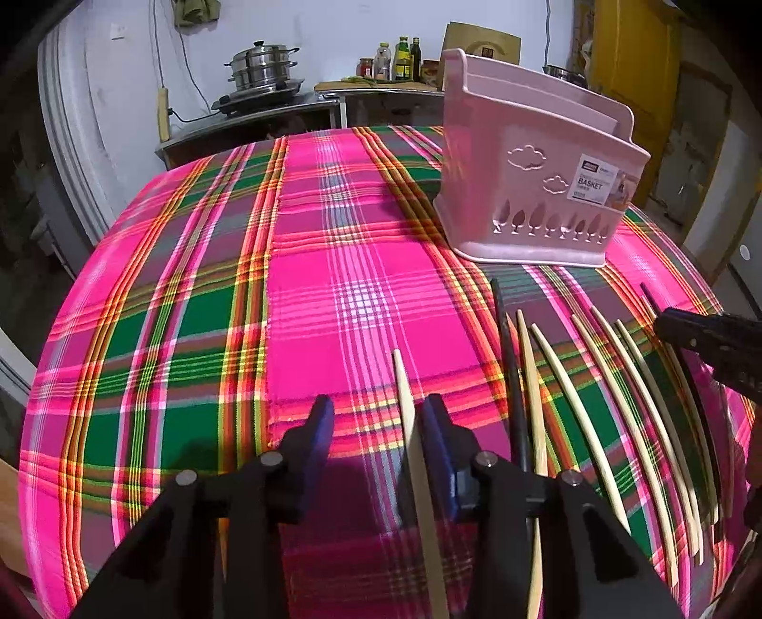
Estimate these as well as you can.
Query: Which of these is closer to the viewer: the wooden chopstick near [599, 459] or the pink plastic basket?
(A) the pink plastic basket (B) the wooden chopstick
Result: B
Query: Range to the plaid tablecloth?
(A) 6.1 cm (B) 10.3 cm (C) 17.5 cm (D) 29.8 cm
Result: C
